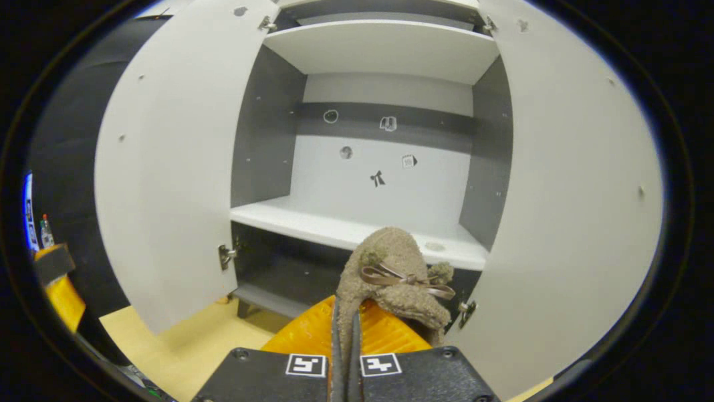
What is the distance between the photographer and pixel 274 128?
47.3 cm

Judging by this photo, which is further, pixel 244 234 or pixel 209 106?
pixel 244 234

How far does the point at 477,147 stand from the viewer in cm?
44.3

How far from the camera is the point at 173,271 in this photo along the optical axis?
0.230 meters

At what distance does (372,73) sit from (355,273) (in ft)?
2.016

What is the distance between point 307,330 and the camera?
3.47 inches

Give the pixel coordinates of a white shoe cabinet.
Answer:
[382,47]

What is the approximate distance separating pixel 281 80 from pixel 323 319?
0.563 metres

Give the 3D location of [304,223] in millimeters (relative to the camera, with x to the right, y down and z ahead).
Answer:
(-94, 44, 371)

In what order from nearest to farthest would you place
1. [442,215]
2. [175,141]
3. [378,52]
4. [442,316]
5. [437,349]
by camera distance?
[437,349], [442,316], [175,141], [378,52], [442,215]

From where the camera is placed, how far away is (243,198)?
415 millimetres

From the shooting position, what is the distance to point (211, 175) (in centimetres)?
30.6

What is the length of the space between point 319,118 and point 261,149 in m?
0.225

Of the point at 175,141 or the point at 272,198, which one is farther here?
the point at 272,198

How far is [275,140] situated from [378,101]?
0.307 meters

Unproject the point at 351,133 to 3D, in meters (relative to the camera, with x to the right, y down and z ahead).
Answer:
(-0.012, -0.215, 0.574)

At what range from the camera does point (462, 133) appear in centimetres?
49.9

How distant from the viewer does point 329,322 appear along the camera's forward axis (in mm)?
99

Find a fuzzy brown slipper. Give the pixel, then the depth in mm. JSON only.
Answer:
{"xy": [392, 271], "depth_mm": 133}
